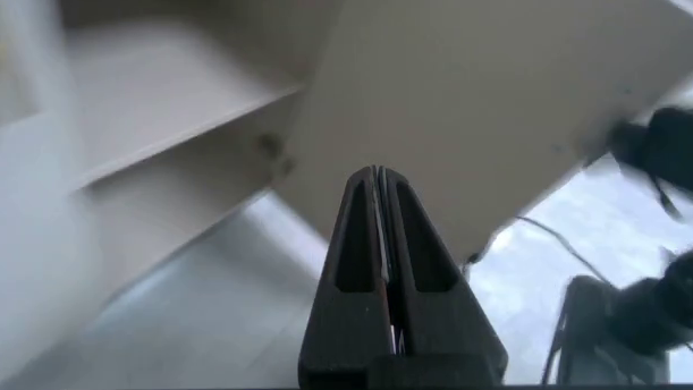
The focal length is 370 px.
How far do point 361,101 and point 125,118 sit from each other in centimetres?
32.6

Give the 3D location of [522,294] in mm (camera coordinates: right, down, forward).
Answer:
(522, 295, 1082)

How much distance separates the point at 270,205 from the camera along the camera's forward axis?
35.74 inches

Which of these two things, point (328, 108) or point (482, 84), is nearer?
point (482, 84)

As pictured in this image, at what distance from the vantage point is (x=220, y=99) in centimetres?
51.0

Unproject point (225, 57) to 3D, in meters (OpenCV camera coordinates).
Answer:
(-0.188, -0.213, 0.573)

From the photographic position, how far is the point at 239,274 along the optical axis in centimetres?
77.6

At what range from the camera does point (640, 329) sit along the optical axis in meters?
0.421

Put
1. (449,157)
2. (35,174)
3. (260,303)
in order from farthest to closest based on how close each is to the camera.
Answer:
(260,303)
(449,157)
(35,174)

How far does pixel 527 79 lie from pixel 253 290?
2.052ft

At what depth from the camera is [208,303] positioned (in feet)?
2.349

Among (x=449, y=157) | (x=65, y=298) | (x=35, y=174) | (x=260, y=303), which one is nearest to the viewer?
(x=35, y=174)

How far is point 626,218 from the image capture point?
1.523m

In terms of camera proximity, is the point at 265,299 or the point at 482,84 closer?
the point at 482,84

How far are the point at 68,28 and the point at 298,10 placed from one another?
12.04 inches

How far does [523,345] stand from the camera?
3.210ft

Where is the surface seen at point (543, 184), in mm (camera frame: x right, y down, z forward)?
(295, -16, 545)

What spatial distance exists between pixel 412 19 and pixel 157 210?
0.518 metres

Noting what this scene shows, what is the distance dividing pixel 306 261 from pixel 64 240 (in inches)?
20.82

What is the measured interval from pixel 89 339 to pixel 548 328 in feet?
3.615

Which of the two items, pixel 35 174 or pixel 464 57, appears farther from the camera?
pixel 464 57

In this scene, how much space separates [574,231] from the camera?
4.464 feet

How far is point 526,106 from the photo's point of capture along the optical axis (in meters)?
0.496
